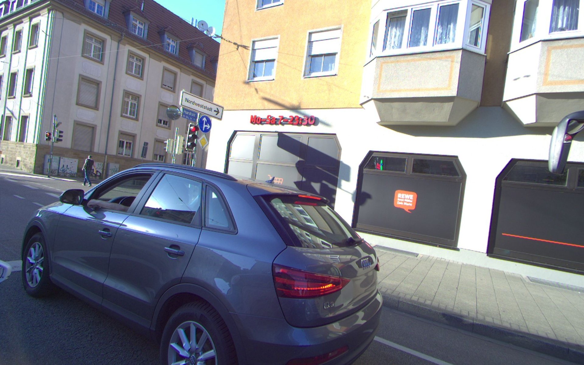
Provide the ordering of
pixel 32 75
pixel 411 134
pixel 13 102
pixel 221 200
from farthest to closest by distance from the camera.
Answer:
pixel 13 102 > pixel 32 75 > pixel 411 134 > pixel 221 200

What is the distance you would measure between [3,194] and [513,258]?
51.7 feet

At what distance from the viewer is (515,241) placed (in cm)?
752

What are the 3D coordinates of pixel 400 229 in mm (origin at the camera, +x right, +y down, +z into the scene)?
(3152, 1095, 8866)

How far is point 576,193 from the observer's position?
6974mm

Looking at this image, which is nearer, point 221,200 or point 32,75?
point 221,200

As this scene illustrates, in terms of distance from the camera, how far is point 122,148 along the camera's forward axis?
30.9 m

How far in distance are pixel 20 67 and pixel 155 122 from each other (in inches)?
396

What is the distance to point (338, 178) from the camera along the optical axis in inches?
386

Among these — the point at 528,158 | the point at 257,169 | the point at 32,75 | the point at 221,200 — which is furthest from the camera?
the point at 32,75

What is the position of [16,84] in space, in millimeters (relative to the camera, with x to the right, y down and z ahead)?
(-21711, -8036, 23532)

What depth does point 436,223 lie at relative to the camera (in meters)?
8.42

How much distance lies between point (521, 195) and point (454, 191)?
148 cm

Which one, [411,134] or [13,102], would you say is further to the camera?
[13,102]

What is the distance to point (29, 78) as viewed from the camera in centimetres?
2276

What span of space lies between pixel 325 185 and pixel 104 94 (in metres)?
22.7

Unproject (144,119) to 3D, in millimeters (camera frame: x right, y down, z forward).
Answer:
(-13478, -6241, 27164)

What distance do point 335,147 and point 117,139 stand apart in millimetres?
22631

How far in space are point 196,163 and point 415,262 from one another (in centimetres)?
2907

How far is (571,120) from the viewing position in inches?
106

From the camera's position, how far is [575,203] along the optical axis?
7.00 m

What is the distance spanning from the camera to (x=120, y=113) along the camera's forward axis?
2543 centimetres

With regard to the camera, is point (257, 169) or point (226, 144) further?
point (226, 144)
